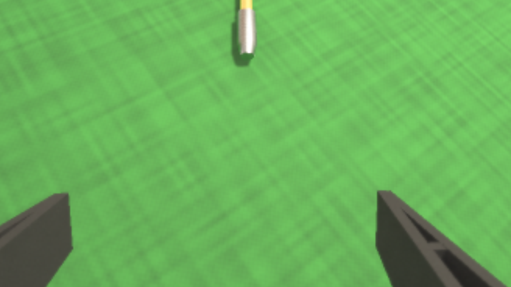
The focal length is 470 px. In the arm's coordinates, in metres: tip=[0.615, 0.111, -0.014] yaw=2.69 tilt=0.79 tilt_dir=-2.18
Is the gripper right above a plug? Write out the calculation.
Plug: pixel (246, 17)
Where the gripper would land, going straight down: (210, 276)
Offset right in the picture: about 0.009 m
Offset up in the picture: about 0.113 m
Picture right, in the arm's axes = (cos(yaw), sin(yaw)) = (cos(2.69), sin(2.69)) = (-0.900, 0.436)
Picture up, in the arm's axes = (-sin(yaw), cos(yaw)) = (-0.436, -0.900)
Move = offset right * picture right + offset up * picture up = 0.009 * (-0.900, 0.436) + 0.113 * (-0.436, -0.900) = (-0.057, -0.098) m
Target = tip + move = (0.615, 0.111) + (-0.057, -0.098) = (0.558, 0.013) m
Length of the move = sqrt((-0.057)^2 + (-0.098)^2) = 0.113 m
Lined up (within 0.02 m)? 0.113 >= 0.02, so no
